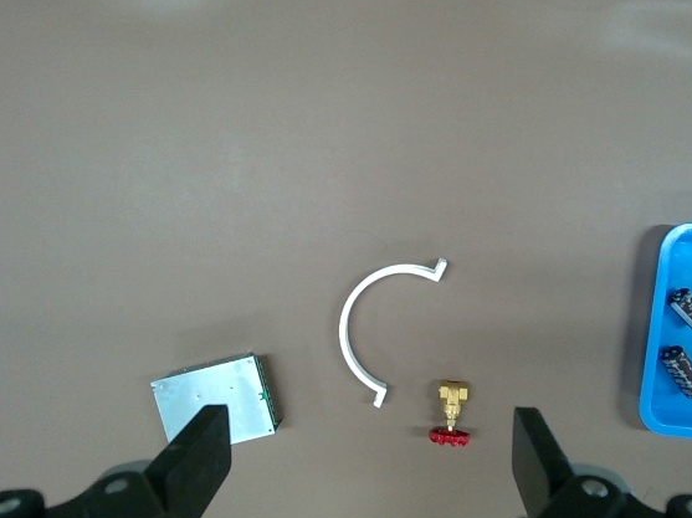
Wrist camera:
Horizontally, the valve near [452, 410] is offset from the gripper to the right.
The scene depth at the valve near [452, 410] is 58.7 cm.
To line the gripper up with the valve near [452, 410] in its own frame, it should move 7.2 cm to the right and 16.9 cm down.
